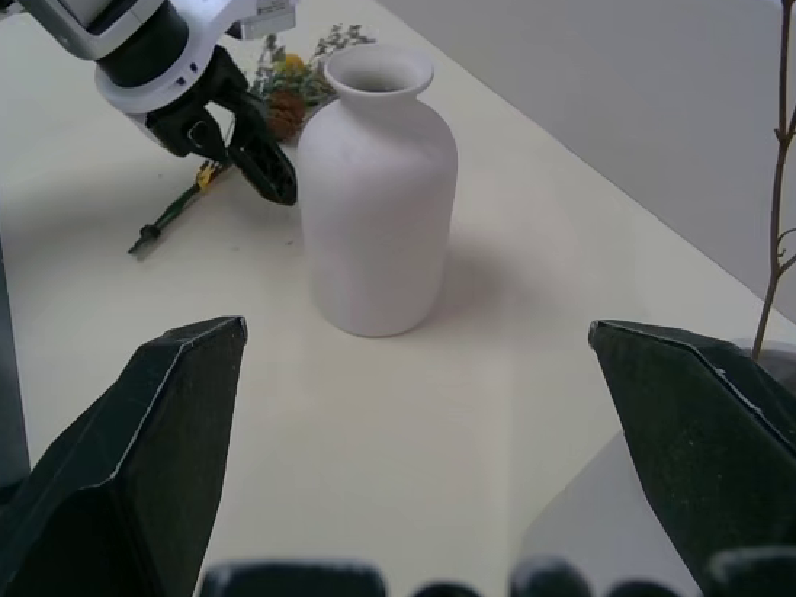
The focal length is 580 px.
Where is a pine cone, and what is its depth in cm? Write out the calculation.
Position in the image: (286, 106)
Edges: (286, 90), (286, 140)
Apparent size = 140 - 90 = 50 px
Actual size: about 3.7 cm
Distance from the camera = focal length * actual size / apparent size = 580 * 3.7 / 50 = 42.9 cm
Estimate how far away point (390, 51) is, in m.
0.256
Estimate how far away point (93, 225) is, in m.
0.378
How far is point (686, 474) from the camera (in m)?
0.075
